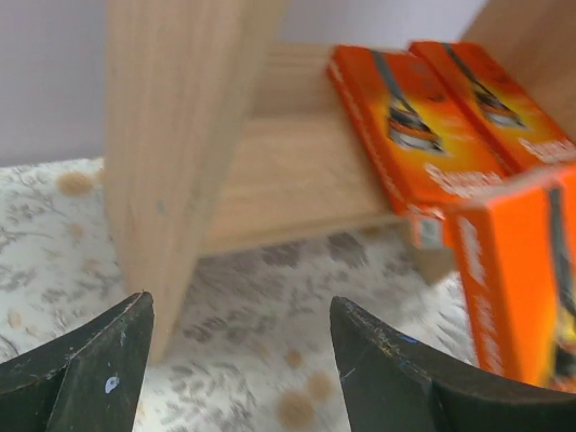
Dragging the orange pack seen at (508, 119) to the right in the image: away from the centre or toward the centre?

away from the centre

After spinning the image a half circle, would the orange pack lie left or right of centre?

left

